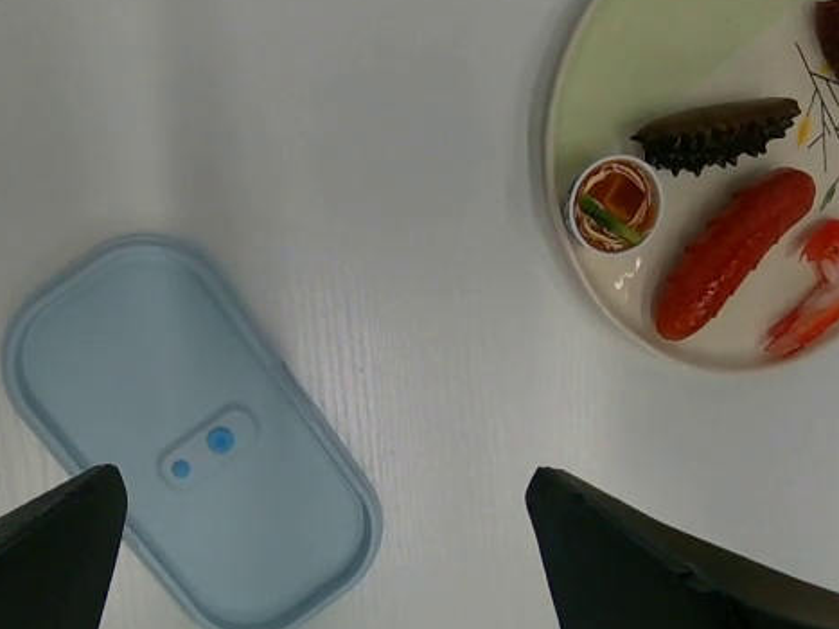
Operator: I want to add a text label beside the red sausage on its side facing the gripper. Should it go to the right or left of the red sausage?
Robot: Left.
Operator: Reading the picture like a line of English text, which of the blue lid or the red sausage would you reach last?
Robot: The red sausage.
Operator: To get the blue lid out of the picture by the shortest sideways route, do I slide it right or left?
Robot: Left.
